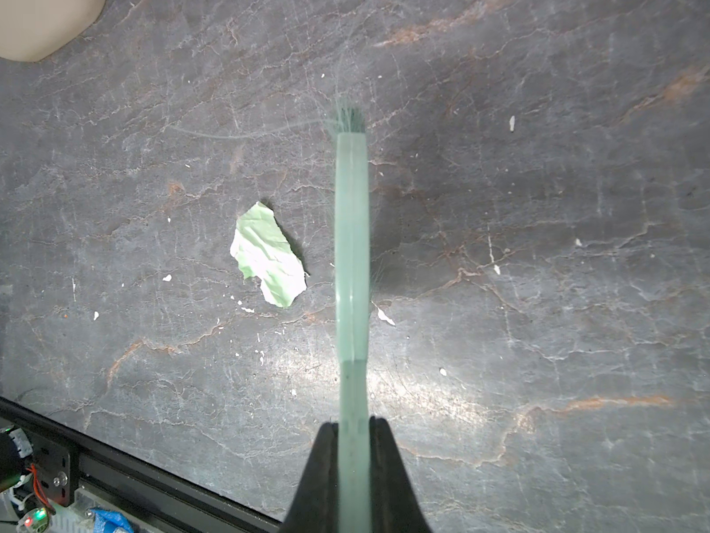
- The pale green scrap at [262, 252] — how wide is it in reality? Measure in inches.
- About 2 in.
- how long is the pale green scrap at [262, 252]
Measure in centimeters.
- About 8 cm.
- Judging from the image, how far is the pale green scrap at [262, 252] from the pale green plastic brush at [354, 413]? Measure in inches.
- About 7 in.
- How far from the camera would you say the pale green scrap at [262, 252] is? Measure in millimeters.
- About 243 mm.
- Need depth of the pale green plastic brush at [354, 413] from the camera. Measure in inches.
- About 3 in.
